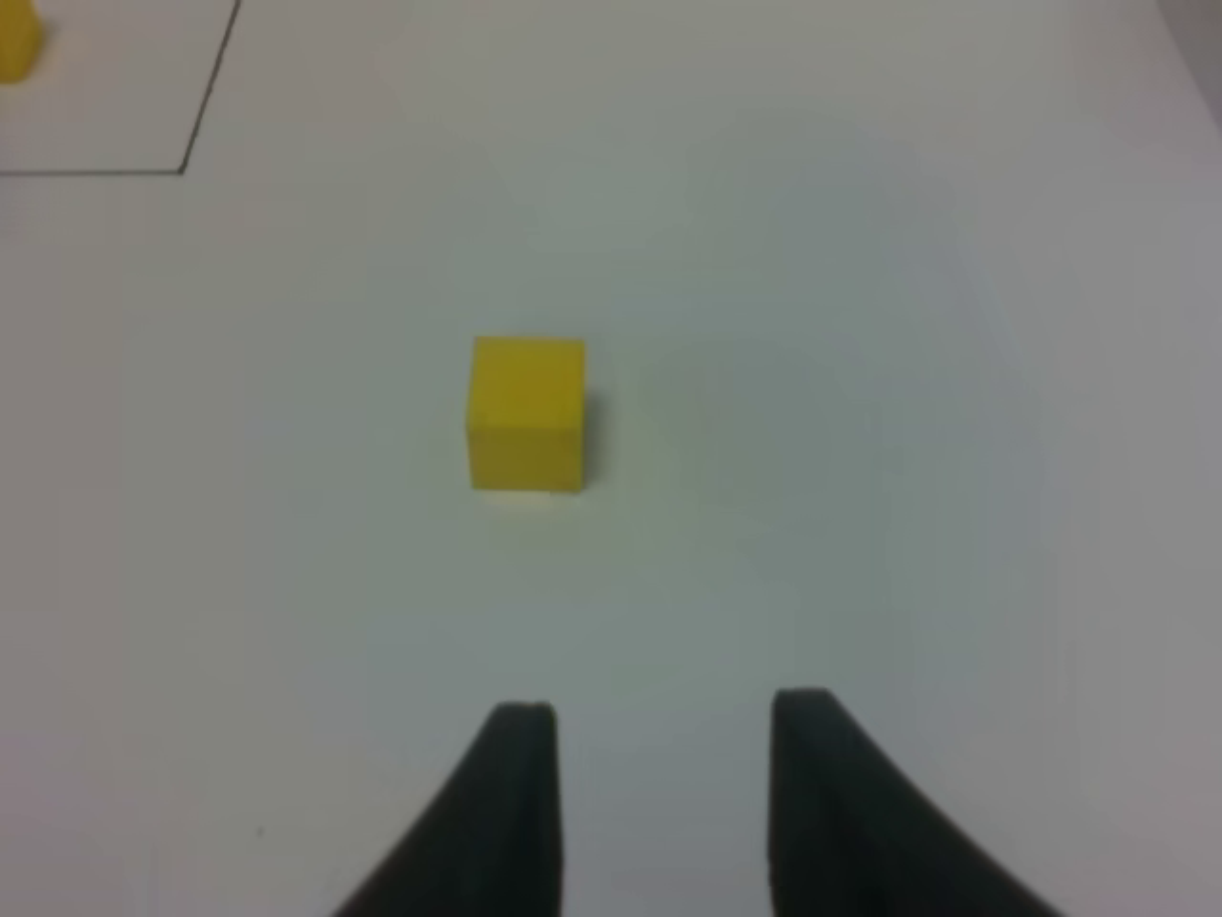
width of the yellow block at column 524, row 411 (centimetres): 4.0
